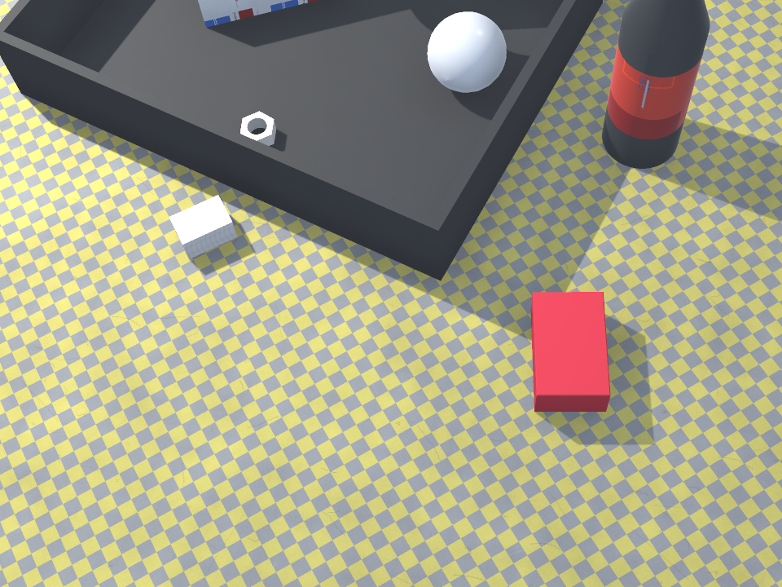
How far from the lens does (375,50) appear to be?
98.0cm

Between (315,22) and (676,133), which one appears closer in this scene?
(676,133)

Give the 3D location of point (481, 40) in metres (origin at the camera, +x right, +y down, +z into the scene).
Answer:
(0.071, -0.196, 0.903)

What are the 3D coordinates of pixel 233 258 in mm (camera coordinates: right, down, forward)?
(-122, -27, 899)

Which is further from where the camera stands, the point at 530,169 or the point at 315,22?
the point at 315,22

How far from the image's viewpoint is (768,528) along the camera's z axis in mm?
778

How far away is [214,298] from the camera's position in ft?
2.90

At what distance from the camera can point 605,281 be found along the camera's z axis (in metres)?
0.87

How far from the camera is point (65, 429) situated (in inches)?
33.14

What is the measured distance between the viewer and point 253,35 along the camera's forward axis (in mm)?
995

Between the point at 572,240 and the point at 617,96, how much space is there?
0.11m

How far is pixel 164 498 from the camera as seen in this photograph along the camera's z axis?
32.01 inches

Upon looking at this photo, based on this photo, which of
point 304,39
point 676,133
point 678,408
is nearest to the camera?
point 678,408

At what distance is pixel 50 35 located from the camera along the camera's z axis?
3.200 feet

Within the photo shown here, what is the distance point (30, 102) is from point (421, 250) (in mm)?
374

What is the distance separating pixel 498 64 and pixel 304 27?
0.602 ft

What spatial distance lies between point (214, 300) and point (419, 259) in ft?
0.52

